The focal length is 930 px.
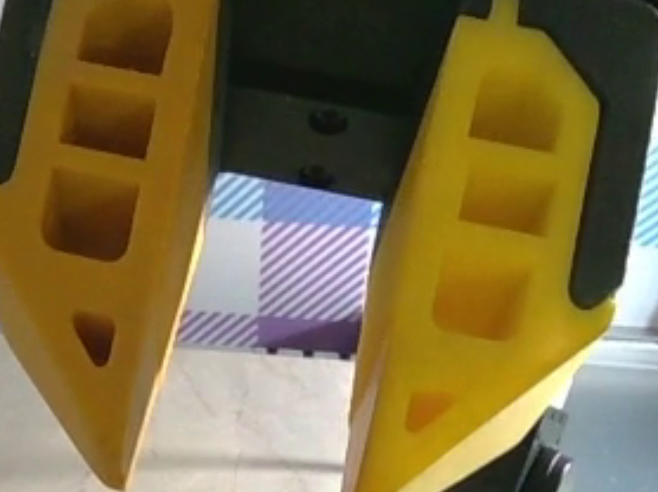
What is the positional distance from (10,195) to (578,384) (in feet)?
2.179

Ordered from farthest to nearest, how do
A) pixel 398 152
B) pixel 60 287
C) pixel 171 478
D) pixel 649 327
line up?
pixel 649 327 → pixel 171 478 → pixel 398 152 → pixel 60 287

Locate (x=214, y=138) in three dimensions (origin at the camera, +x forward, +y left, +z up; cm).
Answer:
(14.2, 1.8, 1.6)

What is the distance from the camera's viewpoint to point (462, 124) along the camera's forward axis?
0.378ft

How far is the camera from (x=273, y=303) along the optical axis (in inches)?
31.50

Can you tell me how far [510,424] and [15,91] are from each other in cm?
7.1

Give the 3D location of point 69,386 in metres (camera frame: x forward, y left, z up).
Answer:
(0.102, 0.029, -0.016)

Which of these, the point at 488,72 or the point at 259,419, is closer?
the point at 488,72

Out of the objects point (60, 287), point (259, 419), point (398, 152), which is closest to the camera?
point (60, 287)

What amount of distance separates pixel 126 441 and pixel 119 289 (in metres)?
0.017

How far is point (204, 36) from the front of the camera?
0.116 meters

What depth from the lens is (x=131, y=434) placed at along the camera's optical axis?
0.104m

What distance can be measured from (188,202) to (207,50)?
19 mm

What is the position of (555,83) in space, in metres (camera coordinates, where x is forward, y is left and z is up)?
(0.119, -0.027, 0.020)

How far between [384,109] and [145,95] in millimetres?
55

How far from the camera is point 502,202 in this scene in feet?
0.382

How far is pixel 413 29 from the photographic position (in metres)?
0.146

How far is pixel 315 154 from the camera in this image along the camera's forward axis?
16.6cm

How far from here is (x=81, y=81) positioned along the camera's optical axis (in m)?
0.112

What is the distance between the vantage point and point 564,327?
110 mm

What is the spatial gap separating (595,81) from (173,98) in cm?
5.2

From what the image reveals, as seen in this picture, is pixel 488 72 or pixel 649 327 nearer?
pixel 488 72
